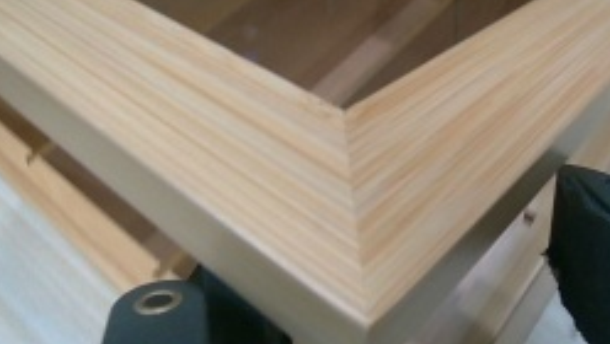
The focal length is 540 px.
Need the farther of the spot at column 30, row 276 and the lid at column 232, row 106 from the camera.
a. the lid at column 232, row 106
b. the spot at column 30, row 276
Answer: b
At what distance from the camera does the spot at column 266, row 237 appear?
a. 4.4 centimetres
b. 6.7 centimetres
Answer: b
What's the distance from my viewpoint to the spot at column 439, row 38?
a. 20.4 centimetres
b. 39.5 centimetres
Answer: a
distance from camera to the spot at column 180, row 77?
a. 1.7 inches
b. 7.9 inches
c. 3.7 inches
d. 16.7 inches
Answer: c
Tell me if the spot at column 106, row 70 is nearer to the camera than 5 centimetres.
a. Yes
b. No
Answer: b
